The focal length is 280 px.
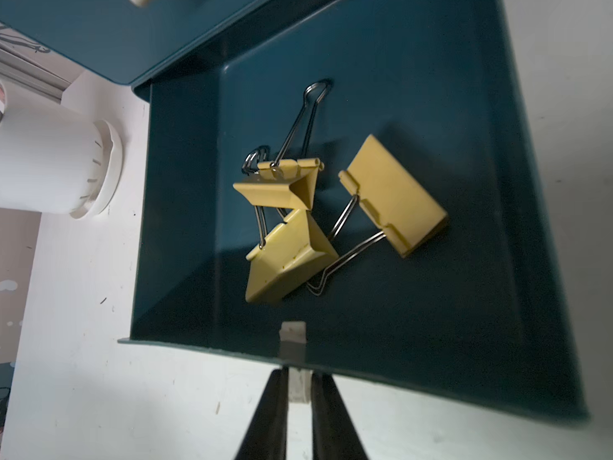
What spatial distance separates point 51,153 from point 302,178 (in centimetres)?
27.8

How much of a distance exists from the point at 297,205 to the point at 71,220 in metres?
0.398

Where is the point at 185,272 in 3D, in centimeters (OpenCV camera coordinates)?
(-8.1, 2.6, 18.4)

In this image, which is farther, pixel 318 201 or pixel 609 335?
pixel 318 201

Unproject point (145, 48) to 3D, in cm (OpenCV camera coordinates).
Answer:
(-8.0, -8.5, 13.4)

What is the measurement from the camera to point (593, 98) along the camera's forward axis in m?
0.115

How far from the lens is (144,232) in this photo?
162 millimetres

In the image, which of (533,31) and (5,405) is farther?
(5,405)

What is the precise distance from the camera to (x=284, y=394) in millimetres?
80

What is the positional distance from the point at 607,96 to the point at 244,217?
18.8cm

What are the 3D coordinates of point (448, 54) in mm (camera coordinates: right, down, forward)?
(68, -79, 135)

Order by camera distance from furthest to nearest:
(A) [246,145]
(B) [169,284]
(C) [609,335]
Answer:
(A) [246,145] > (B) [169,284] > (C) [609,335]

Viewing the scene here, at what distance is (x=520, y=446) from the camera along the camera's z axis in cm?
11.3

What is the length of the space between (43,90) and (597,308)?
76.9 cm

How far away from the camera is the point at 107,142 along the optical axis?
0.309m

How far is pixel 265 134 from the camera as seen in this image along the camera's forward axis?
0.633 feet

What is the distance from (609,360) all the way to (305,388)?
0.109 metres

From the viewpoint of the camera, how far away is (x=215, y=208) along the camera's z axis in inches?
8.26

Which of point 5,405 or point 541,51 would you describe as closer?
point 541,51

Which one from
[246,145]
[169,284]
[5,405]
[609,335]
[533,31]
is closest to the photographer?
[609,335]

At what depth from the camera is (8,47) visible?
45.0 cm

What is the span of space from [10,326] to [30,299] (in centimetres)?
9.4

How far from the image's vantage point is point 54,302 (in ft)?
1.204
